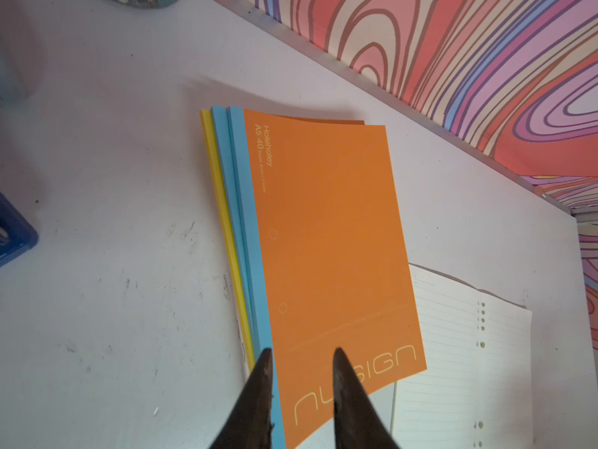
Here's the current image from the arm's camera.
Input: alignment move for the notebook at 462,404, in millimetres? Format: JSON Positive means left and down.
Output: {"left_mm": -188, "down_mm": 222}
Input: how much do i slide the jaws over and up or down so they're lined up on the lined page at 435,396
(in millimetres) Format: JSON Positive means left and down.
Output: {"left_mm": -145, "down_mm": 193}
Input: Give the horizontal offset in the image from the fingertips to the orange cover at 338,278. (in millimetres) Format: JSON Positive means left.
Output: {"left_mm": -30}
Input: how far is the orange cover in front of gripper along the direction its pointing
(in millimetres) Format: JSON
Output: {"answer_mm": 98}
